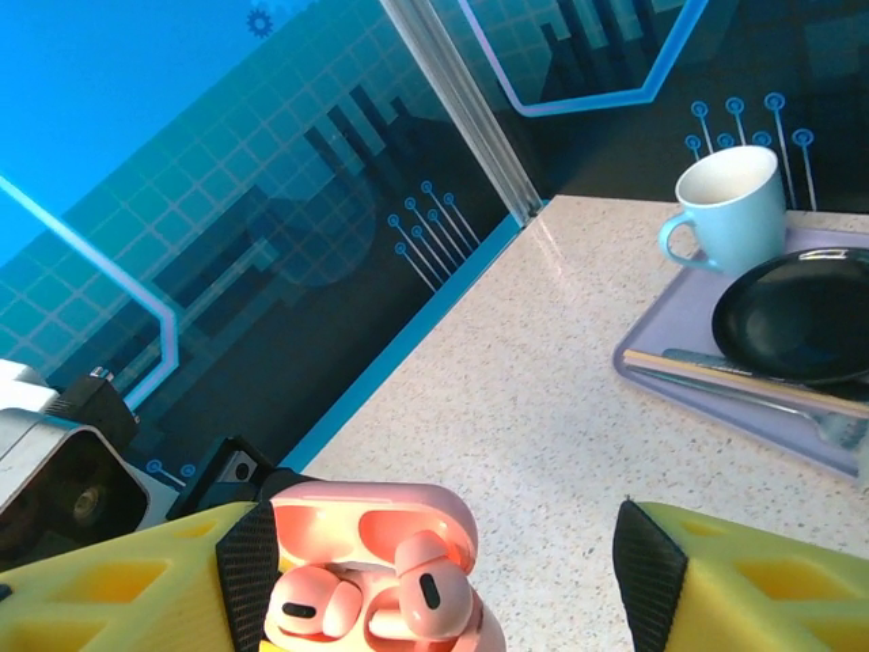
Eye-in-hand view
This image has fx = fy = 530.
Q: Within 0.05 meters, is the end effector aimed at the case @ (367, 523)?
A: yes
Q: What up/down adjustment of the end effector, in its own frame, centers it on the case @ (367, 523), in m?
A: 0.029 down
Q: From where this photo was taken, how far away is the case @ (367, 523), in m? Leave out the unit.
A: 0.132
